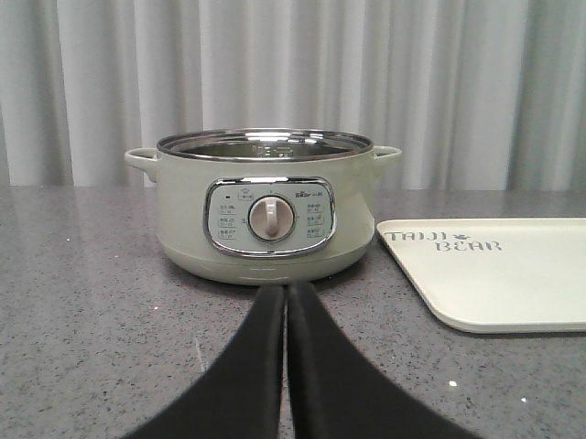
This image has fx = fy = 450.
(1) How far is the tray from my fingertips? Use m. Format: JSON
Solution: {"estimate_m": 0.415}
